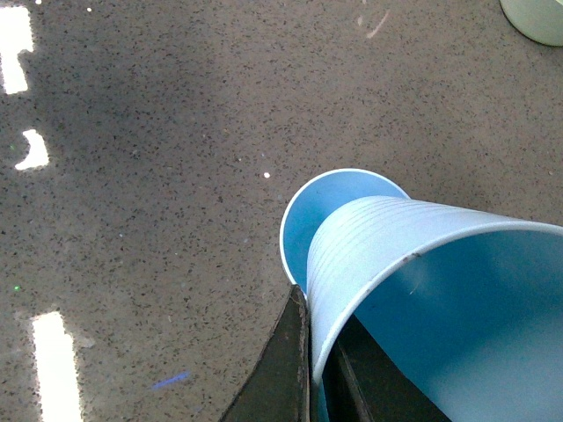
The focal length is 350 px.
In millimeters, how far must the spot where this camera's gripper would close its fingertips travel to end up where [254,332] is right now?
148

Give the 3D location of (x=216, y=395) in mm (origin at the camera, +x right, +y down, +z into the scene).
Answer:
(-41, 116, 223)

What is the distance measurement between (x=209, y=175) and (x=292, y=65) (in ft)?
0.379

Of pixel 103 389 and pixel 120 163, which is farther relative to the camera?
pixel 120 163

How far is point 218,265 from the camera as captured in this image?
241mm

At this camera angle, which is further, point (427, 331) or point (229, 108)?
point (229, 108)

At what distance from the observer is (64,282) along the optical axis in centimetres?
22.4

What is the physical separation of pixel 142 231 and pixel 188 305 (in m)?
0.059

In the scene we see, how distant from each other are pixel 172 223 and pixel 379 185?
0.465 feet

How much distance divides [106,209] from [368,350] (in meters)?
0.218

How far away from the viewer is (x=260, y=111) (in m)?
0.271

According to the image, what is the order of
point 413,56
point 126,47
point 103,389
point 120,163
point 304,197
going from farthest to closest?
point 413,56 > point 126,47 > point 120,163 > point 103,389 > point 304,197

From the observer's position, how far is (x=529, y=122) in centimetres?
30.9

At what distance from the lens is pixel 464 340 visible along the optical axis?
0.130m

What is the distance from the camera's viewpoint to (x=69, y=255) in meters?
0.228

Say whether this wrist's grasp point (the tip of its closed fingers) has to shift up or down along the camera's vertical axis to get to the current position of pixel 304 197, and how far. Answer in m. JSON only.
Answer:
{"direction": "up", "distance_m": 0.031}

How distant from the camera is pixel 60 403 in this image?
0.686 feet

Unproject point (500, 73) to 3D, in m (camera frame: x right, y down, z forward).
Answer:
(0.200, -0.130, 0.317)

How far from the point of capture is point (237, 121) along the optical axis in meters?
0.266

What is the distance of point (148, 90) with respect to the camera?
0.261 metres

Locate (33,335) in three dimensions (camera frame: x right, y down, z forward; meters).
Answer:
(-0.153, 0.075, 0.215)

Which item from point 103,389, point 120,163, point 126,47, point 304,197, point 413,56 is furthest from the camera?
point 413,56

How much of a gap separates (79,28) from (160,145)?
11.3cm

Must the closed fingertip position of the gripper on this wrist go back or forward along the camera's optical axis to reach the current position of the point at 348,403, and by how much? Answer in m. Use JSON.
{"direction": "back", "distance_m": 0.034}

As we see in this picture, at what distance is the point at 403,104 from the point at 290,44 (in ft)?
0.349

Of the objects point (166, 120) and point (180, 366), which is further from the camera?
point (166, 120)

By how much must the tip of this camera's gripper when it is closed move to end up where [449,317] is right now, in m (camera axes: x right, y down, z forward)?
(0.059, 0.018, 0.037)
